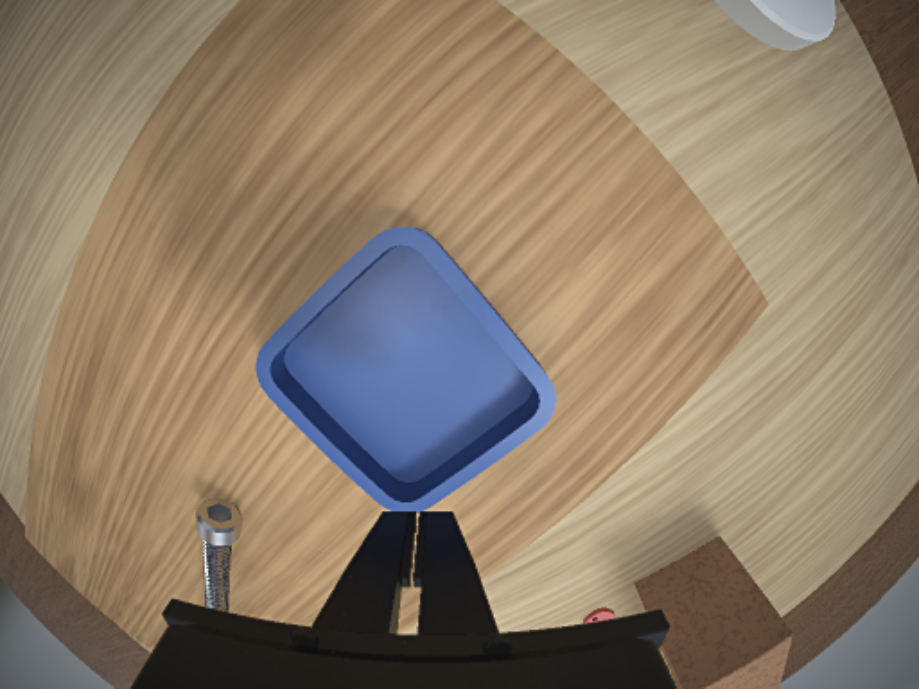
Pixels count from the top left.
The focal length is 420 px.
Operator: fingers to the box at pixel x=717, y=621 how far
[a] 7.1 inches
[b] 25.4 inches
[c] 13.5 inches
[d] 3.8 inches
Robot: a
Operator: Looking at the gripper, is the bolt off to its left or its right?
[a] left
[b] right
Robot: a
Operator: Does the direction the gripper faces take it within 0.5 inches of the tray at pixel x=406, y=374?
[a] Yes
[b] No
Robot: b
Operator: Find the left/right offset of pixel x=88, y=458 relative to the tips of the gripper.
[a] 8.5 inches left
[b] 8.5 inches right
Robot: a
Operator: If the end effector should aim straight at pixel x=849, y=234, what in-plane move is needed?
[a] 9.2 inches right, 3.8 inches up
[b] 9.2 inches left, 3.8 inches up
[c] 9.2 inches left, 3.8 inches down
[d] 9.2 inches right, 3.8 inches down
Robot: a
Operator: Tell me the distance between the camera and the bolt.
[a] 6.4 inches
[b] 3.4 inches
[c] 1.0 inches
[d] 1.8 inches
Robot: a
Operator: In the wrist image, what vertical offset does the bolt have from the end effector's pointing axis?
[a] 2.0 inches up
[b] 2.0 inches down
Robot: b
Operator: How big is the gap between the gripper tips and pixel x=422, y=336?
[a] 1.3 inches
[b] 2.8 inches
[c] 1.9 inches
[d] 0.8 inches
Robot: b
